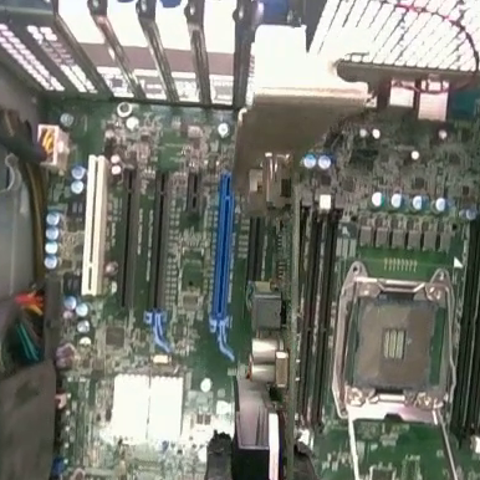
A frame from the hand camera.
1. How far should the jaws open to grab the CPU socket?
around 7.8 centimetres
2. camera to the CPU socket distance pls
around 32.1 centimetres
